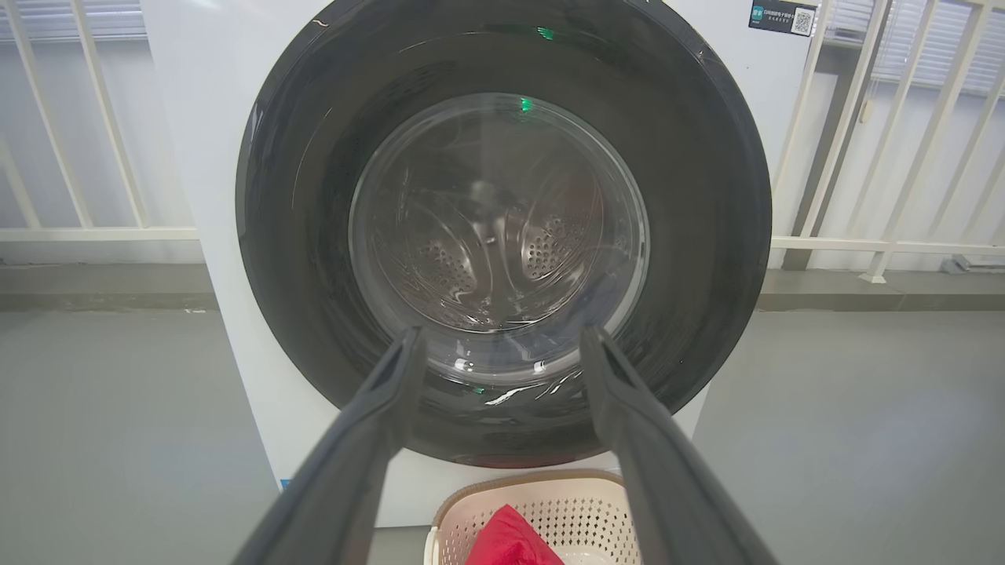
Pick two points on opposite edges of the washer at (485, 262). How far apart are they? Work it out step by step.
Physical size ≈ 56.3 cm
Edges: (207, 262), (765, 262)
Size in the image = 765 − 207 = 558 px
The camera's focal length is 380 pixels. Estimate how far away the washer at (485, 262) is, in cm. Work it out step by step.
Depth = focal length × physical size ÷ size in the image = 380 × 56.3 ÷ 558 = 38.3 cm
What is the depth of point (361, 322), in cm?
42.7
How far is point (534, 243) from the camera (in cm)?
45.0
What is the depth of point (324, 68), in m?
0.30
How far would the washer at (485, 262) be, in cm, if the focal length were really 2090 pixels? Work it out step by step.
Depth = focal length × physical size ÷ size in the image = 2090 × 56.3 ÷ 558 = 210.9 cm
